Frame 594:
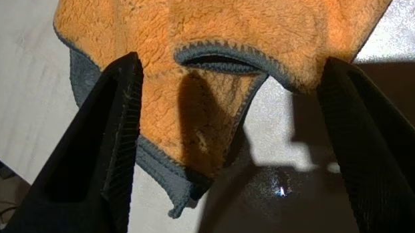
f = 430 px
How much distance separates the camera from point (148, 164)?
Point (148, 164) sits about 19.2 cm away.
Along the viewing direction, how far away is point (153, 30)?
17.7 cm, roughly.
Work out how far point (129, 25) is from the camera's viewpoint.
About 18.1 cm.
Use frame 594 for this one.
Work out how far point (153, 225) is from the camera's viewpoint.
The camera is 23.9 cm from point (153, 225).
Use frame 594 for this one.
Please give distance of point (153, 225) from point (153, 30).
Around 11.4 cm, point to point.
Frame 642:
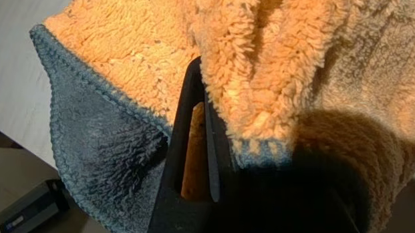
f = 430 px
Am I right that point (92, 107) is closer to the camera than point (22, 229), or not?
yes
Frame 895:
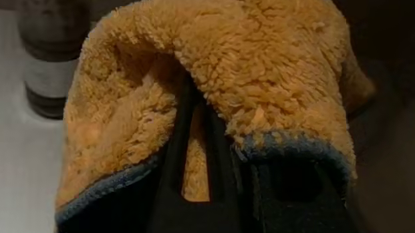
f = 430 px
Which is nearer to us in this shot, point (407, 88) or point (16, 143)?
Point (16, 143), by the look of it.
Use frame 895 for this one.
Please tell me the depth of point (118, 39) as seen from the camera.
Point (118, 39) sits about 13.1 cm away.
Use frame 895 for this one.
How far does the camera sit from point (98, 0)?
Its depth is about 50.6 cm.
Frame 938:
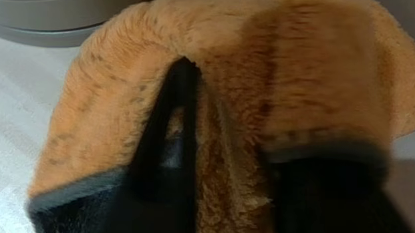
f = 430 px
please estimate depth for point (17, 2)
Approximately 15.2 cm.
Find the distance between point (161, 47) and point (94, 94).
About 2.7 cm, straight-line.
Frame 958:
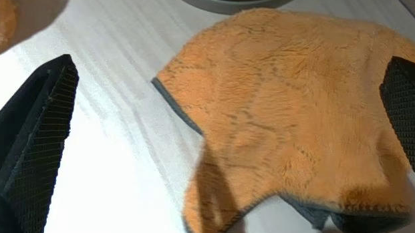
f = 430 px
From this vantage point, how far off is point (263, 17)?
It's 27.9 cm away.
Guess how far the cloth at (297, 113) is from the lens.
About 24.1 cm.
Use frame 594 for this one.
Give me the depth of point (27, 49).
The camera is 25.8 cm from point (27, 49).
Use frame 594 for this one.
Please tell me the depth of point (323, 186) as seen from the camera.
Approximately 20.8 cm.
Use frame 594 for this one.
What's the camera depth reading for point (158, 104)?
Depth: 17.9 cm.
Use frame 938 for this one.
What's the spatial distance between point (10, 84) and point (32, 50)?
~1.9 cm
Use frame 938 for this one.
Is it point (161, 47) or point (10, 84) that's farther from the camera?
That would be point (10, 84).
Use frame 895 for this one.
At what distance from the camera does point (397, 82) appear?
I'd estimate 59.4 cm.
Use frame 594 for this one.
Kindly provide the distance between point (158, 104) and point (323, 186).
Around 8.9 cm.
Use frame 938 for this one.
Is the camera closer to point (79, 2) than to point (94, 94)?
no
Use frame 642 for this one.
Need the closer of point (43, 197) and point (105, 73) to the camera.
Point (105, 73) is nearer.
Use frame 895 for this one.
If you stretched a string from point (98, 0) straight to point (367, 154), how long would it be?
Around 34.5 cm.
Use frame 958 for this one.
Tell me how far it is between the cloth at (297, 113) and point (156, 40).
Best guess: 12.6 cm.
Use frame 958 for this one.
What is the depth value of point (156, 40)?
I'd say 31.4 cm.
